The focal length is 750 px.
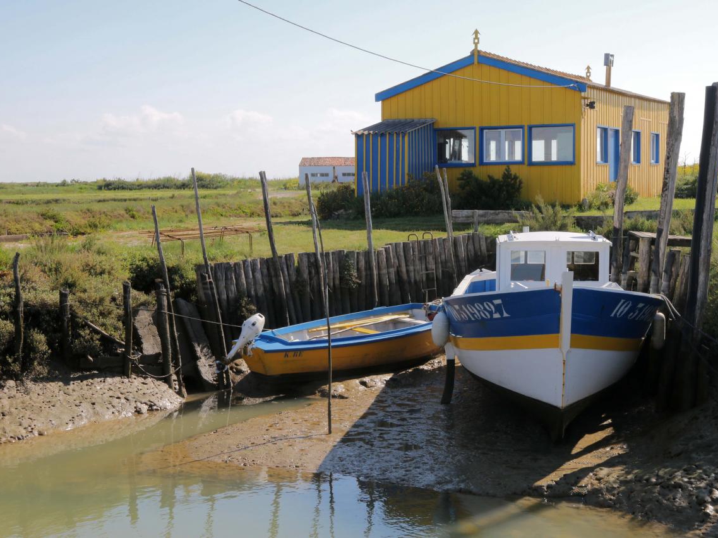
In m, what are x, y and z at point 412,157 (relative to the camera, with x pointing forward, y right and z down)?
(24.83, 1.79, -3.70)

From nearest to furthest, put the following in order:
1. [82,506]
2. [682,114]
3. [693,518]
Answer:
[693,518], [82,506], [682,114]

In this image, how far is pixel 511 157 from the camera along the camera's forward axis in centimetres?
2500

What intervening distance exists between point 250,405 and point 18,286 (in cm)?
410

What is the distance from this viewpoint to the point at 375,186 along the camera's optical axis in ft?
83.2

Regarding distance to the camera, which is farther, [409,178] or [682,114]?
[409,178]

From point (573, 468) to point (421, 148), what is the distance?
17350 mm

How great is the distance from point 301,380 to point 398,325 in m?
2.81

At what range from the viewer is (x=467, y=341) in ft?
35.8

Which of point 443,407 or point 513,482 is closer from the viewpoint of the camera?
point 513,482

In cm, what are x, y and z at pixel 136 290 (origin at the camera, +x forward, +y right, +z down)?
(1418, -422, 41)

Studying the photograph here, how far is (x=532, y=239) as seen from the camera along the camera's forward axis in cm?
1173

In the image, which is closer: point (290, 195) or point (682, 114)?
point (682, 114)

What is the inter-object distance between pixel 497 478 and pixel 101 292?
7.62 m

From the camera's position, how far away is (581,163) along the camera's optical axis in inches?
932

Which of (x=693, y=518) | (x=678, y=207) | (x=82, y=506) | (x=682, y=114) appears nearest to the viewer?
(x=693, y=518)

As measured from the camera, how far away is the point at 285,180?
70628 millimetres

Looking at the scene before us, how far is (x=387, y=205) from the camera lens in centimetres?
2431

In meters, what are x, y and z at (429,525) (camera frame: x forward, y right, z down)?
(7.89, 0.74, 2.71)

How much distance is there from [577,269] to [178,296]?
24.0 ft

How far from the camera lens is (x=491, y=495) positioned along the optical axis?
8.38 metres

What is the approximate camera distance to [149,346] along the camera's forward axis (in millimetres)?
12931

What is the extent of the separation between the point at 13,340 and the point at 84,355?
110cm
